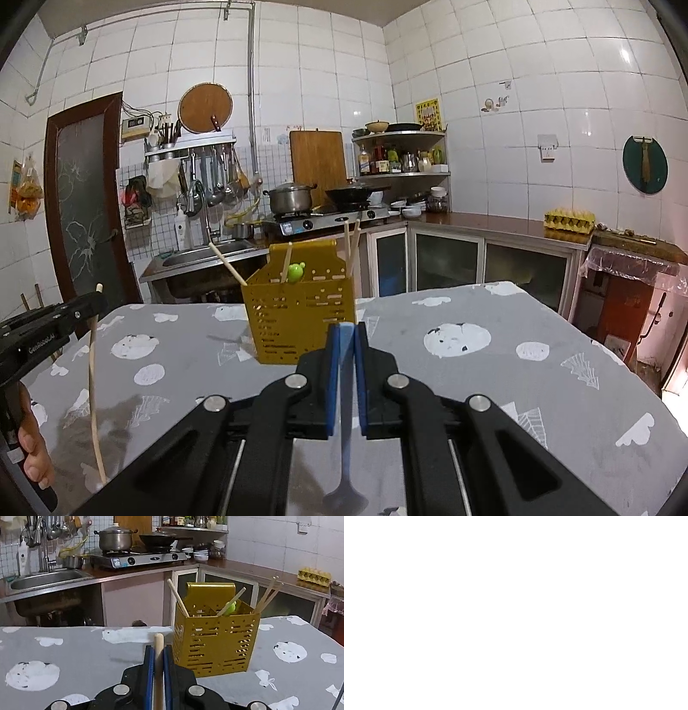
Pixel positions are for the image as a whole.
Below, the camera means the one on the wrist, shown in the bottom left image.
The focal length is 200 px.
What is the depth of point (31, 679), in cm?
30.6
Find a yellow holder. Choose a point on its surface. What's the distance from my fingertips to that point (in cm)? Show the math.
Where the fingertips would meet: pixel (157, 654), depth ≈ 13.1 cm
Yellow holder: pixel (214, 646), depth ≈ 34.0 cm
Forward = object depth - fingertip depth = 34.0 - 13.1 = 20.9 cm
Right of the fingertips ≈ 10.2 cm
Down from the fingertips ≈ 4.2 cm
Straight-line distance = √(forward² + right² + down²) = √(20.9² + 10.2² + 4.2²) = 23.6 cm
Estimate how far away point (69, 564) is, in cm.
138.4
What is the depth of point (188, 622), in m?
0.32
